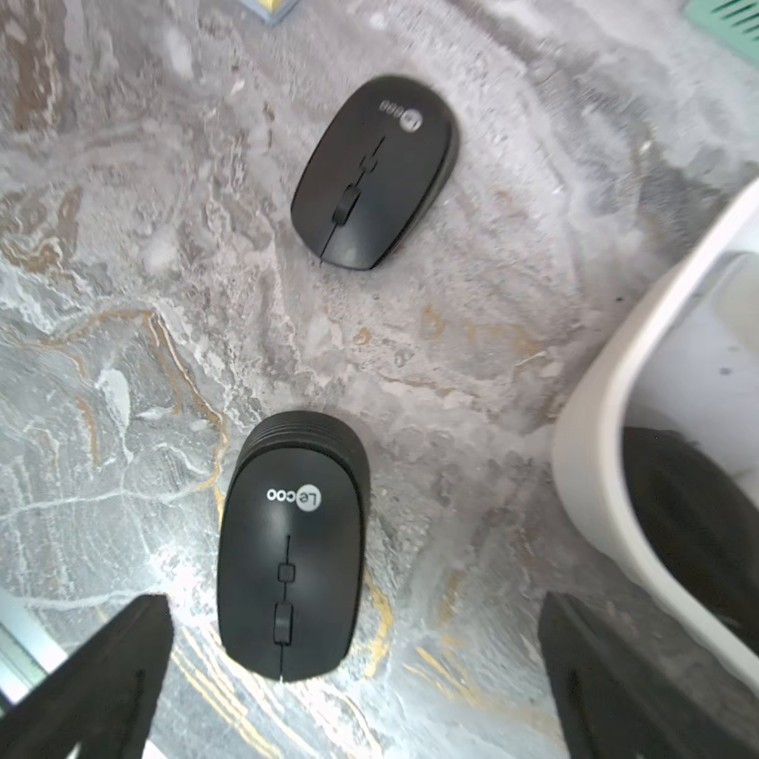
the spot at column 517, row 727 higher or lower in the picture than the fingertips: lower
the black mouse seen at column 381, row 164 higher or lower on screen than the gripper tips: higher
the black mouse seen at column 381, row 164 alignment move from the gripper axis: right 0.8 cm and up 8.1 cm
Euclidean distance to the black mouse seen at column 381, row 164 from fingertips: 17.5 cm
